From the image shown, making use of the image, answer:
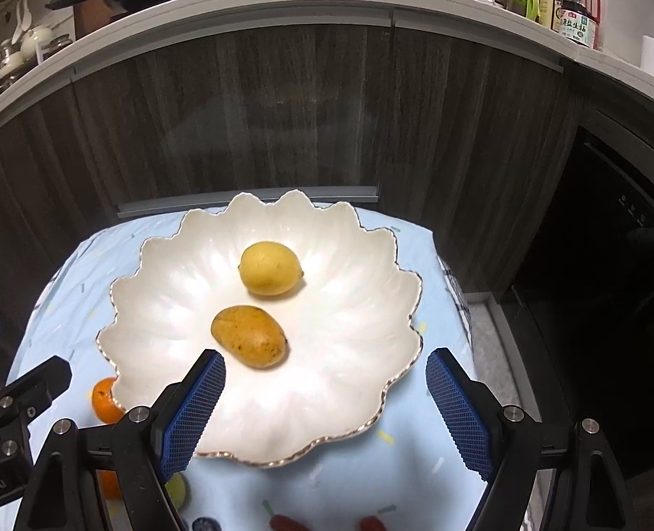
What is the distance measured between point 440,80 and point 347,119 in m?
0.179

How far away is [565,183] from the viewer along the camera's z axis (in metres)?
0.473

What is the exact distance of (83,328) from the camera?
10.83 inches

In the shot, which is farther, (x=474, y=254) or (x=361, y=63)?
(x=474, y=254)

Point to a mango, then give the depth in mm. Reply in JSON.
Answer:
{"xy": [248, 336], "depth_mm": 241}

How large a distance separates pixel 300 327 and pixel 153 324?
0.153 metres

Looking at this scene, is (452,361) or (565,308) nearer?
(452,361)

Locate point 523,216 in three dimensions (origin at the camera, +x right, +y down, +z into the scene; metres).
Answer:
(0.476, -0.121, 0.613)

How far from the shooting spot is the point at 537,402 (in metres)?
0.568

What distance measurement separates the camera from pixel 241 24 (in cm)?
34.1

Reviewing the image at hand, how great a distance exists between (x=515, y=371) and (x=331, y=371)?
0.709 metres

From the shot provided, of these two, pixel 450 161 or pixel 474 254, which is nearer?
pixel 450 161

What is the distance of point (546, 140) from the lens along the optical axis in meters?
0.472

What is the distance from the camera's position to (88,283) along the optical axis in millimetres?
327

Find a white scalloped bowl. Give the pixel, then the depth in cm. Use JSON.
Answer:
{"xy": [164, 304], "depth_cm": 28.6}

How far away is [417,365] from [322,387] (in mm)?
89

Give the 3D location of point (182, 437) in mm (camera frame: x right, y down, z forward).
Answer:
(-42, 50, 71)

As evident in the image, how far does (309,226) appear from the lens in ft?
1.108

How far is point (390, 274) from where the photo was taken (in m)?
0.275

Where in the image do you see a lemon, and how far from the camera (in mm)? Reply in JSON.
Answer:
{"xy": [269, 267], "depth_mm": 281}

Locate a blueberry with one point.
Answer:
(205, 528)
